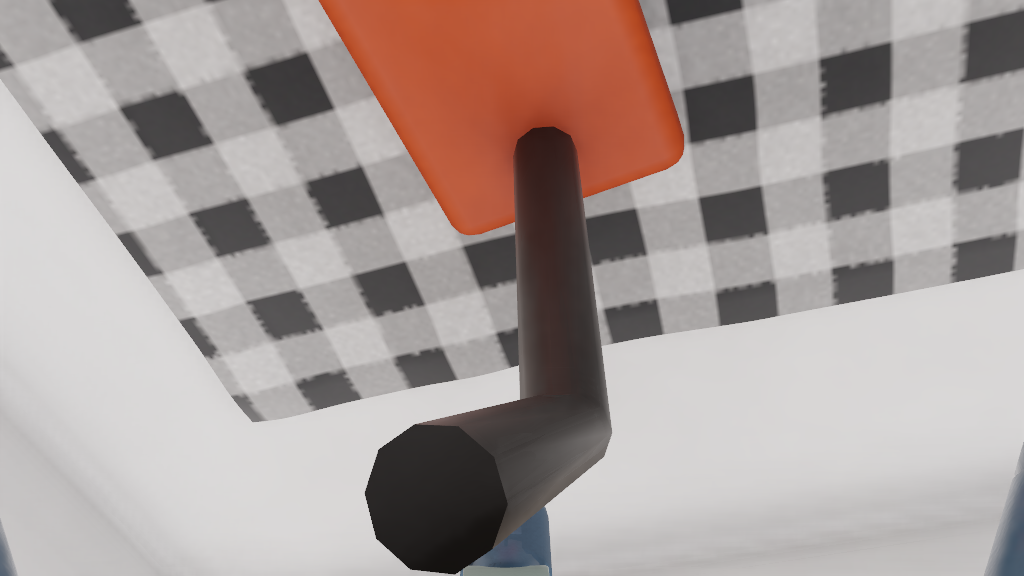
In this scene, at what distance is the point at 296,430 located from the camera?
253mm

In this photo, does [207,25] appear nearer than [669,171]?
Yes

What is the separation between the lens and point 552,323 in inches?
4.88

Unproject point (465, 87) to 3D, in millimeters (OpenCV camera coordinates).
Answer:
(-8, -36, 157)

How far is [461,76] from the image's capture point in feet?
0.511

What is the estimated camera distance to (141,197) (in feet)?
0.635

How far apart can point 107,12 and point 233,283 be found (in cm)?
6.8

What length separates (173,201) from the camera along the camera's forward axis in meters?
0.195

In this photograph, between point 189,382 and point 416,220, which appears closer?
point 416,220

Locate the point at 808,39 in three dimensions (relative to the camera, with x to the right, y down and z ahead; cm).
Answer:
(5.8, -4.8, 17.2)

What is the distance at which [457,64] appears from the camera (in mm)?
154

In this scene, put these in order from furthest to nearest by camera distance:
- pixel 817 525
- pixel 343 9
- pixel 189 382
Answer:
pixel 817 525, pixel 189 382, pixel 343 9

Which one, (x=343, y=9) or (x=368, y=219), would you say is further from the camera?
(x=368, y=219)

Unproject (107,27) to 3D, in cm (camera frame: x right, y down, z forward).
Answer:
(-7.7, -5.0, 16.9)

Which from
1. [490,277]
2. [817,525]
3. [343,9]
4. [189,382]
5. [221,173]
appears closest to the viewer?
[343,9]

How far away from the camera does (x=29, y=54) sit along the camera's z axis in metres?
0.171

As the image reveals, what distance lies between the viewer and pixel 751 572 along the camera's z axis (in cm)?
28.4

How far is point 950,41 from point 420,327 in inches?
5.22

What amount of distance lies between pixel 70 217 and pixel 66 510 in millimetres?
99

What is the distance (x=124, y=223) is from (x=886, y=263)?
0.175 m

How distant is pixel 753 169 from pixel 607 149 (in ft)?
0.142

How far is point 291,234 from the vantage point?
202 millimetres

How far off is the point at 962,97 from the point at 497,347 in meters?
0.118
